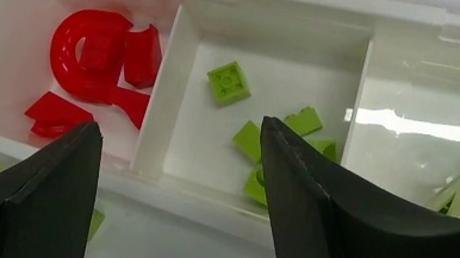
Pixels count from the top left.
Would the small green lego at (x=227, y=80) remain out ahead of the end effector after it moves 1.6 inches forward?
yes
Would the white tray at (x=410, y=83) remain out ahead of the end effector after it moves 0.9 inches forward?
yes
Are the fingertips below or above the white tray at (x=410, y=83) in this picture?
below
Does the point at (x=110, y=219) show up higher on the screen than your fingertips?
no
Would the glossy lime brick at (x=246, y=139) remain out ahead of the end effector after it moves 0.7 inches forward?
yes
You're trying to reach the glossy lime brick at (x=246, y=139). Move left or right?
right
